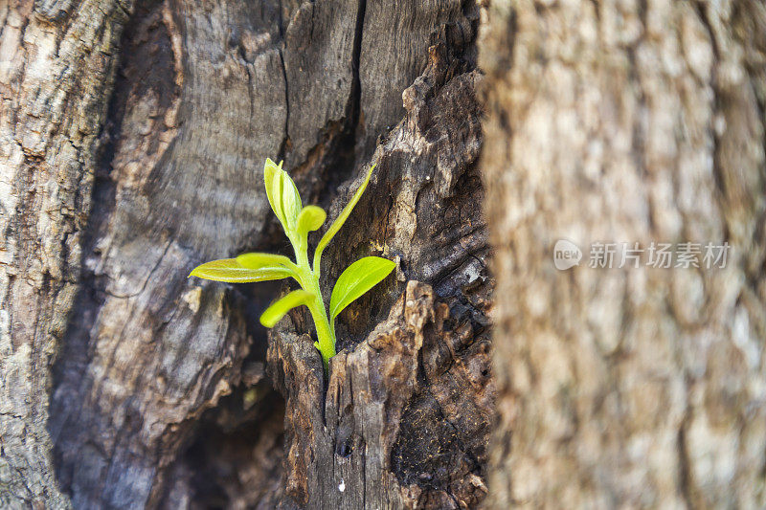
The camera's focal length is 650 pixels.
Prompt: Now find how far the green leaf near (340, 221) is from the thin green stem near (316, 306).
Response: 0.032 metres.

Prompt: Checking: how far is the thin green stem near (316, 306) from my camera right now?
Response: 0.232 metres.

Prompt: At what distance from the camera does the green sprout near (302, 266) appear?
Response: 0.237 metres.

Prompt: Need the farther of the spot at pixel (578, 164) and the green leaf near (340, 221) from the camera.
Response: The green leaf near (340, 221).

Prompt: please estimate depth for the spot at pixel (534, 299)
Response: 0.180 metres.

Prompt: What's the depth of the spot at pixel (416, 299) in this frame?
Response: 0.216 metres.

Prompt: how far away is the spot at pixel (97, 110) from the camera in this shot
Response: 0.257 metres.

